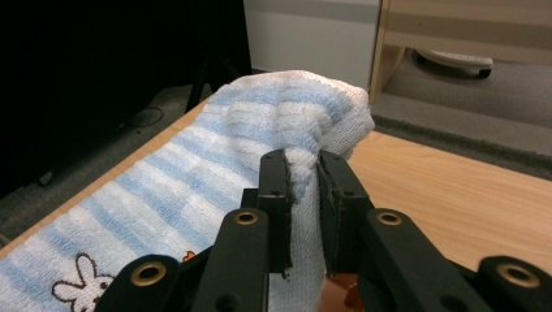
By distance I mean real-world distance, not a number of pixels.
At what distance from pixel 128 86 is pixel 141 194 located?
1.212 m

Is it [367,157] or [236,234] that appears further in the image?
[367,157]

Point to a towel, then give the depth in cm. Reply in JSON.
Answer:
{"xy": [306, 167], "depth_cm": 10.1}

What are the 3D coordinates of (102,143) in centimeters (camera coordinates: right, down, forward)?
(-82.3, -6.3, 133.9)

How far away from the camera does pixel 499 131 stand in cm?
119.6

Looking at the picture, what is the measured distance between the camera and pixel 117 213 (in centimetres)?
12.0

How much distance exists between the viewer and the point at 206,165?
0.144 metres

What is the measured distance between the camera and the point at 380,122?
1.357 meters

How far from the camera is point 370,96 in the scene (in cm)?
140.3

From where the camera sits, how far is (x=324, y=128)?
0.119 m

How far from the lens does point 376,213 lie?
2.80 inches

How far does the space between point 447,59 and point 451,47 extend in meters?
0.480

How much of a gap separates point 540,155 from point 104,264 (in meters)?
1.480

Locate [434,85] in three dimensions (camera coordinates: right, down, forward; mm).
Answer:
(845, -380, 1489)

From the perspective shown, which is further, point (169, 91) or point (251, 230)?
point (169, 91)

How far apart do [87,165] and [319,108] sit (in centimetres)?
140.4

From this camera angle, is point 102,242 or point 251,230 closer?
point 251,230

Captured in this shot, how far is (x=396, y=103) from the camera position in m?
1.412
